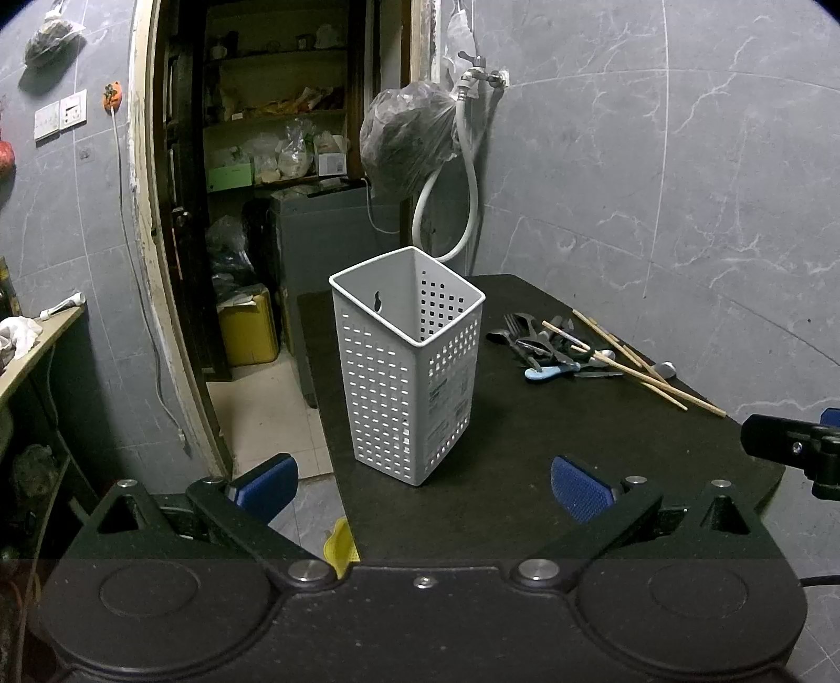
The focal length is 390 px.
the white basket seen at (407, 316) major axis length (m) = 0.200
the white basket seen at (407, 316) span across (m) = 0.118
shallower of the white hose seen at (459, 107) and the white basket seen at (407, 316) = white basket
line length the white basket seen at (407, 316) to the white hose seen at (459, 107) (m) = 0.641
